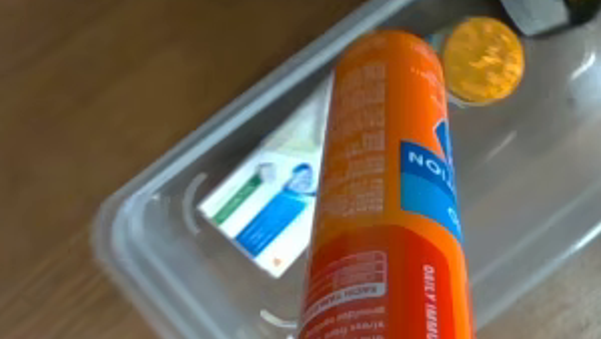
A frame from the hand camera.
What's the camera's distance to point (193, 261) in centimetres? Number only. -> 35.1
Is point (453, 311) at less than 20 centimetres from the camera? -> Yes
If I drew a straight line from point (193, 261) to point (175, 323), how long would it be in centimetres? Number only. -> 9.4
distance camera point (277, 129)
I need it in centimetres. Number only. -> 32.1
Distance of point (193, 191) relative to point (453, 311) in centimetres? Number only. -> 26.9
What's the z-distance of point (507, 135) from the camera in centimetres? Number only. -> 36.3
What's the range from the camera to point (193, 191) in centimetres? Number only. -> 34.7
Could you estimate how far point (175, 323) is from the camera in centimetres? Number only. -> 25.8
